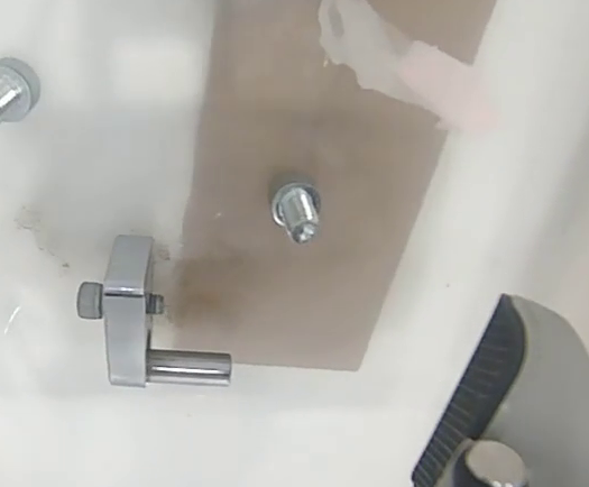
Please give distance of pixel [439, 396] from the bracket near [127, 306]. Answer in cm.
approx. 12.3 cm
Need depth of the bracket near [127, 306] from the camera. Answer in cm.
approx. 13.2 cm
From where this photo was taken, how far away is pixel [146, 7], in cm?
approx. 11.6 cm
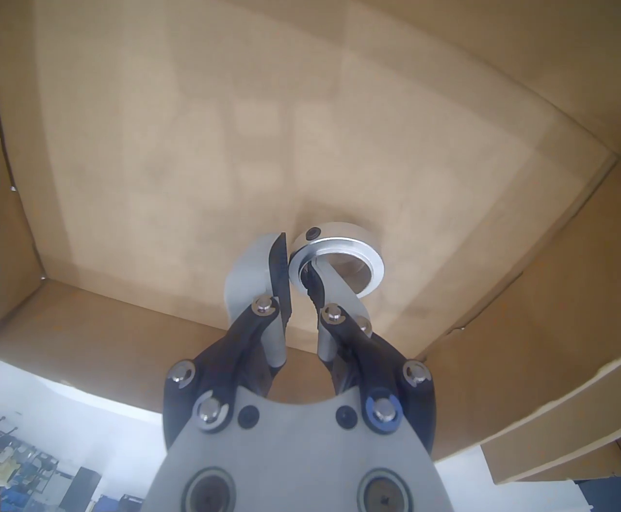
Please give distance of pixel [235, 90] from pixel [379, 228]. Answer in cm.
approx. 9.8 cm
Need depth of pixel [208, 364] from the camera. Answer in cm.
approx. 7.4 cm
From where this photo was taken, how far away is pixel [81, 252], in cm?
approx. 15.3 cm
